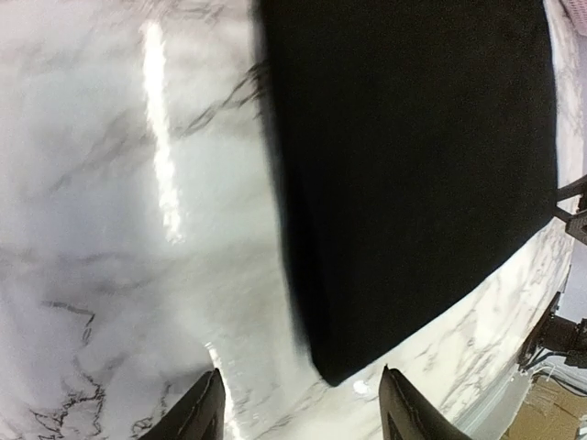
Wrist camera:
In the wrist camera image, pointing straight at the black cloth located at column 415, row 107 requires the gripper to move up.
Measured left/right from the fingertips, the black cloth located at column 415, row 107 sits 4.6 centimeters right.
Counting only the direction the gripper points, the black cloth located at column 415, row 107 is ahead of the jaw tips by 6.3 centimeters.
